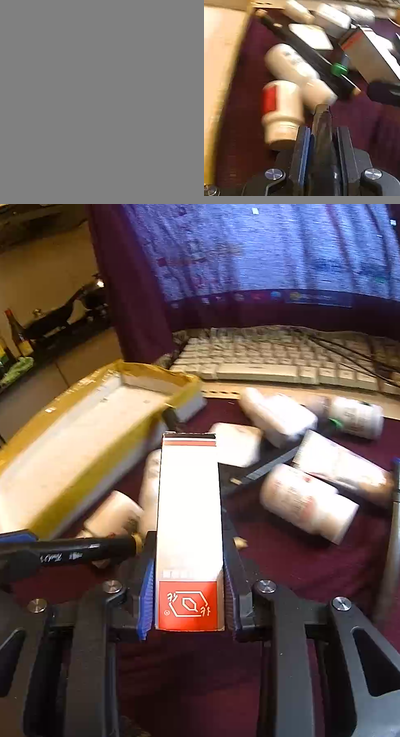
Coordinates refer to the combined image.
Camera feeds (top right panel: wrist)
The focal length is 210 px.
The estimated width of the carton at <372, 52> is 3 cm.
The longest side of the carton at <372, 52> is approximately 5 cm.
